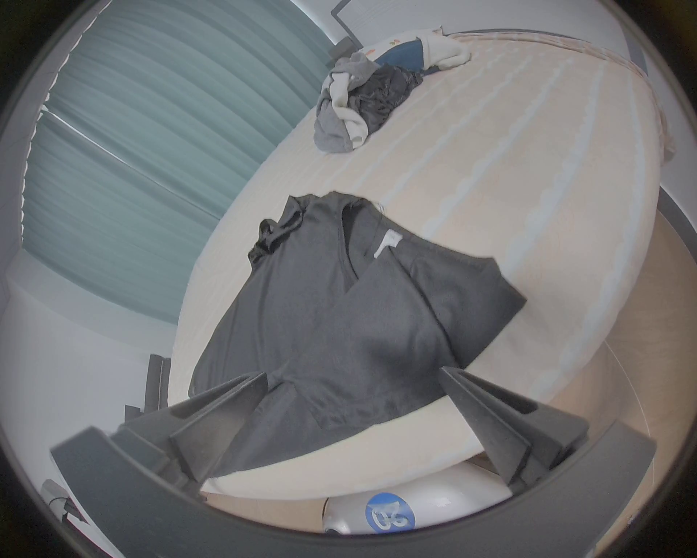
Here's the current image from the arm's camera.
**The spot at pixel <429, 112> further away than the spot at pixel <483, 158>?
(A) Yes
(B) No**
(A) Yes

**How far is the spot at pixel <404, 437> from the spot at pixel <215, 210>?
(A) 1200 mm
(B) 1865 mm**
(B) 1865 mm

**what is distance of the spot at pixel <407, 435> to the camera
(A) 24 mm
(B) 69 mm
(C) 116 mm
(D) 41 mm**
(C) 116 mm

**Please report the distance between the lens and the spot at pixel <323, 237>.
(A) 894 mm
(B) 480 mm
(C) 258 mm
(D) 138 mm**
(C) 258 mm

